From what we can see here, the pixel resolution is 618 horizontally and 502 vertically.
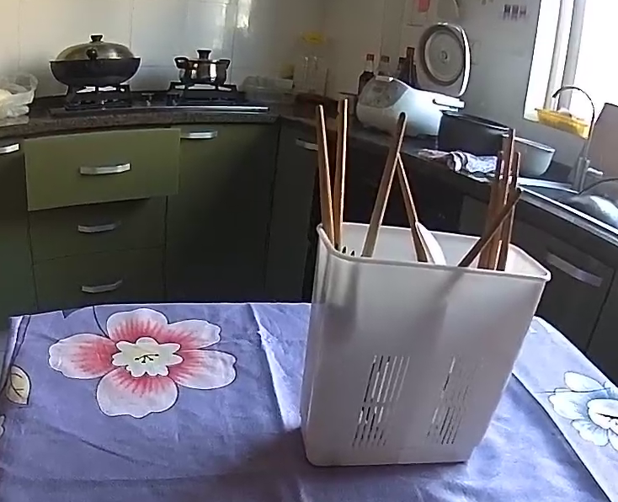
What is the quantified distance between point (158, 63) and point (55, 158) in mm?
857

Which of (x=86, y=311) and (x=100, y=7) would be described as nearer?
(x=86, y=311)

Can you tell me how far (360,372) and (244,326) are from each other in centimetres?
22.3

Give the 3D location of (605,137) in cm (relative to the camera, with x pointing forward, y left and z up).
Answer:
(128.6, -83.5, 36.6)

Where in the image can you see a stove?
(139, 88)

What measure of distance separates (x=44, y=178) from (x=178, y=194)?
1.544 feet

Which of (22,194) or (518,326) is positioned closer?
(518,326)

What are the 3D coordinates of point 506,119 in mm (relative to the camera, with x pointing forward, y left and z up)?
(1630, -657, 469)

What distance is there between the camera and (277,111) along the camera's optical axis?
1.85 metres

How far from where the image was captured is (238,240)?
1892 mm

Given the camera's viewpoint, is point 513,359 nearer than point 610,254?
Yes

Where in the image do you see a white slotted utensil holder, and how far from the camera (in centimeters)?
(421, 358), 30.7 centimeters

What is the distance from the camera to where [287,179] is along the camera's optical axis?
5.867 ft

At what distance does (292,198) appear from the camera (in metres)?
1.77

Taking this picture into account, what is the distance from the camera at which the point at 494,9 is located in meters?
1.61

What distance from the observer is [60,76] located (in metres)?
1.59

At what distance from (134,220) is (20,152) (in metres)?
0.45

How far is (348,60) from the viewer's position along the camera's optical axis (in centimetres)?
220.6

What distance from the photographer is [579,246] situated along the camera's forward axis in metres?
0.85
